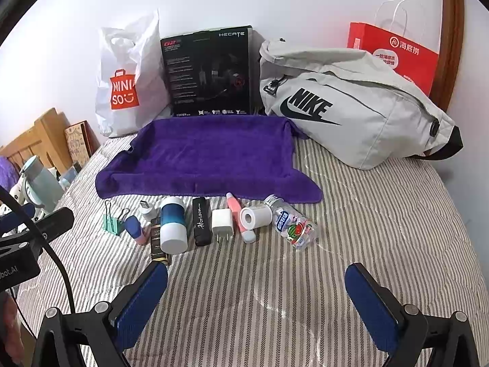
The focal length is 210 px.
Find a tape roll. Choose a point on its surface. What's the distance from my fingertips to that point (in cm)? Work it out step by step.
Where the fingertips would meet: pixel (258, 260), depth ≈ 12.9 cm
Tape roll: pixel (254, 217), depth ≈ 25.4 cm
Ahead = object depth - fingertip depth = 25.4 - 12.9 = 12.5 cm
Right of the fingertips ≈ -0.4 cm
Down from the fingertips ≈ -2.0 cm
Straight-line distance = √(ahead² + right² + down²) = √(12.5² + (-0.4)² + (-2.0)²) = 12.7 cm
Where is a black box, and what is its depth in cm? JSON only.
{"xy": [202, 221], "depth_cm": 27.7}
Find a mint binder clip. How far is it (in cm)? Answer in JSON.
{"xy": [111, 221], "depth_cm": 27.4}
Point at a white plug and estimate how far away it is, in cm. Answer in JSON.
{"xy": [223, 225], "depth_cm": 25.7}
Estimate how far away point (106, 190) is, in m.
0.317
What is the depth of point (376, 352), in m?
0.160
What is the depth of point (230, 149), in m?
0.397
